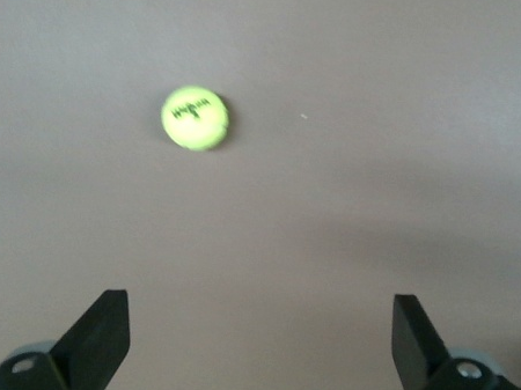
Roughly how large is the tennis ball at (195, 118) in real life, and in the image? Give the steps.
Physical size ≈ 7.0 cm
Opposite edges: (161, 118), (227, 118)
Size in the image = 227 - 161 = 66 px
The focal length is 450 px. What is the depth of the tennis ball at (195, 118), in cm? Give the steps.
Distance from the camera = focal length × physical size / size in the image = 450 × 7.0 / 66 = 47.7 cm
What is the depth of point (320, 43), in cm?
52.7
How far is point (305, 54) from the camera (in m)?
0.528
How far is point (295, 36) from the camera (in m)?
0.526
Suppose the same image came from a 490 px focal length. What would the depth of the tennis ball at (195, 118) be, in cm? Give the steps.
Distance from the camera = focal length × physical size / size in the image = 490 × 7.0 / 66 = 52.0 cm
